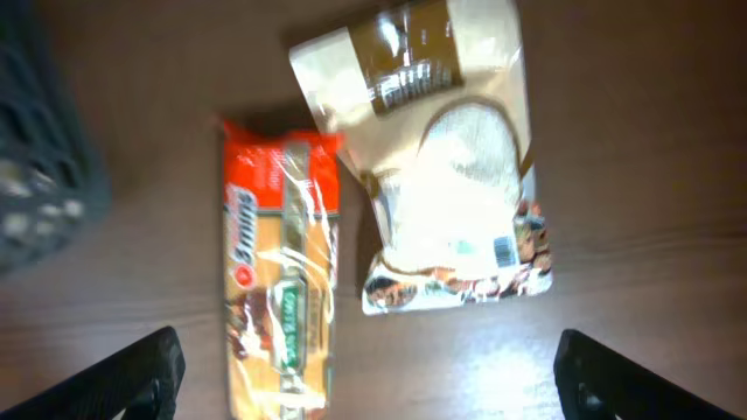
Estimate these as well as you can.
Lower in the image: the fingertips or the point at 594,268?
The fingertips.
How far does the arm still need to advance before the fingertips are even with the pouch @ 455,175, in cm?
Approximately 19.0 cm.
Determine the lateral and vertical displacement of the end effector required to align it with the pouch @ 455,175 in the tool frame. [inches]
Right 2.4 in; down 0.8 in.
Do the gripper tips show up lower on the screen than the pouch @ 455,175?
Yes.
